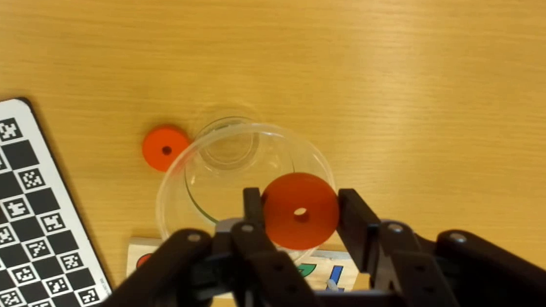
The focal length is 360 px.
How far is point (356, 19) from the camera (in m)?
0.261
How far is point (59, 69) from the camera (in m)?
0.251
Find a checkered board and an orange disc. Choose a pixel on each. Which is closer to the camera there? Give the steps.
Checkered board: pixel (14, 281), depth: about 30.0 cm
Orange disc: pixel (300, 201), depth: about 16.4 cm
Comparison: 16.4 < 30.0
Closer: orange disc
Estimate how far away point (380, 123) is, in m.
0.296
